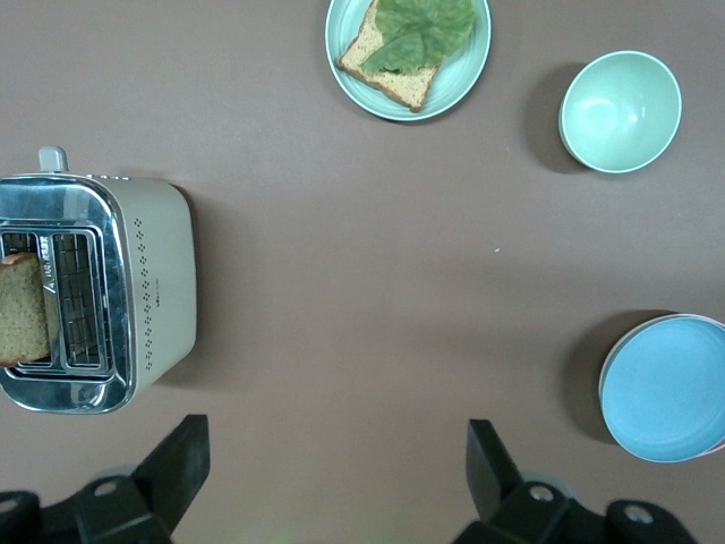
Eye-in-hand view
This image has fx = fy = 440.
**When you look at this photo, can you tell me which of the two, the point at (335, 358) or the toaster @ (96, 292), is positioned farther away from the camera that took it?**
point at (335, 358)

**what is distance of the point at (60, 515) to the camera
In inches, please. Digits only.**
4.0

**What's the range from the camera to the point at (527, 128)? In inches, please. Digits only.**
22.0

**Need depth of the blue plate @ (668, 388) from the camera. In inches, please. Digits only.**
23.3

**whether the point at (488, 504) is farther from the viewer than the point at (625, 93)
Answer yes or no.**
No.

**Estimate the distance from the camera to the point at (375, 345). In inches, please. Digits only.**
24.3

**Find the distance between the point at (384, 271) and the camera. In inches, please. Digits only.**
23.6

